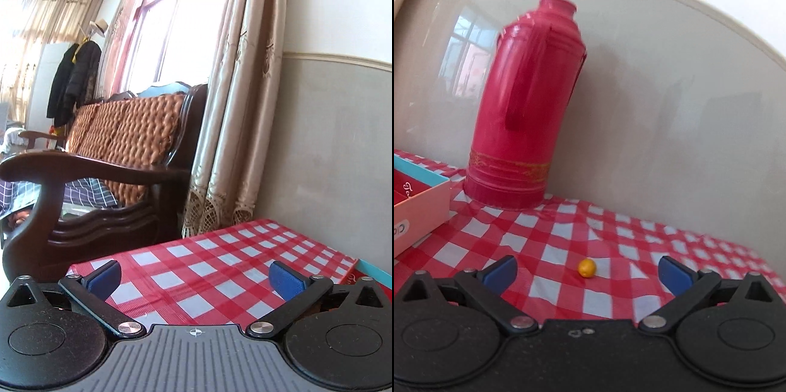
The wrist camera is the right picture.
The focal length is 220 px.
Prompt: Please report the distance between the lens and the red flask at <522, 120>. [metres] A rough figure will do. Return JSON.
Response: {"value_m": 0.29}

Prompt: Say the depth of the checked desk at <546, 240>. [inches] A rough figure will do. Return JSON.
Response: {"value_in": 12}

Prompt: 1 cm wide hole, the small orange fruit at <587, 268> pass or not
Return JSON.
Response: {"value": false}

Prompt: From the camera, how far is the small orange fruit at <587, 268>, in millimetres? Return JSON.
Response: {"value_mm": 248}

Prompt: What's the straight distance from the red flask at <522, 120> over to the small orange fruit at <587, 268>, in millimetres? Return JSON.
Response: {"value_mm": 217}

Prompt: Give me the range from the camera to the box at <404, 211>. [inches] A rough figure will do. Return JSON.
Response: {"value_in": 7}

